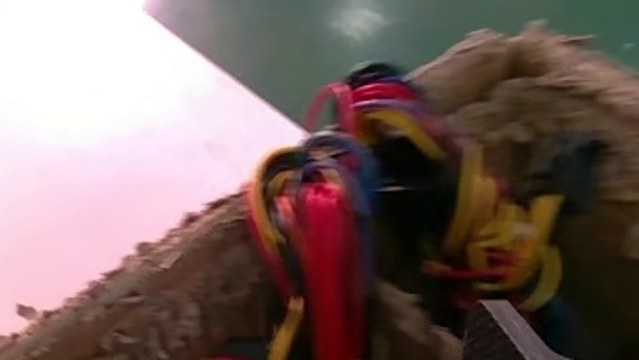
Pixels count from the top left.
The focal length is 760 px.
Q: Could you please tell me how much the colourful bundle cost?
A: Sorry, the photo can't show that.
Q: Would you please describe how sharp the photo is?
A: The photo is blurry, with visible motion blur.
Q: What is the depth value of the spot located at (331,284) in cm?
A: 19.3 cm
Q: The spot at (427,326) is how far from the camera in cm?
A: 20.5 cm
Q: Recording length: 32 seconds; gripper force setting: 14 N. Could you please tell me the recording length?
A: 32 seconds.
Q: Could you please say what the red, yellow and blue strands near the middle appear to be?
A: They appear to be bundled wires or cables.
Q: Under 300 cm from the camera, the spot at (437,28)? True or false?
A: true
